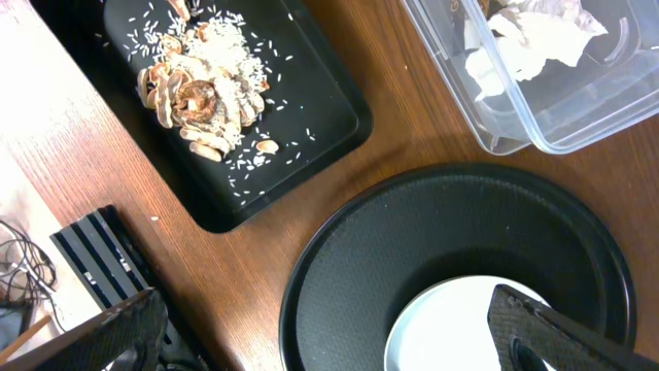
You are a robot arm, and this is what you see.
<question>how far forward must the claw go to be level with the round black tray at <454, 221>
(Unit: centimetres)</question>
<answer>22.1 centimetres</answer>
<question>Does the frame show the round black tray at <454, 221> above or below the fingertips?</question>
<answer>above</answer>
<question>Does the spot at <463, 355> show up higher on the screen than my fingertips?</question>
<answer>no</answer>
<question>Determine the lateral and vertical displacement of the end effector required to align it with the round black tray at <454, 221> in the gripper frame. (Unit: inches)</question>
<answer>5.0 inches to the right and 4.3 inches down</answer>
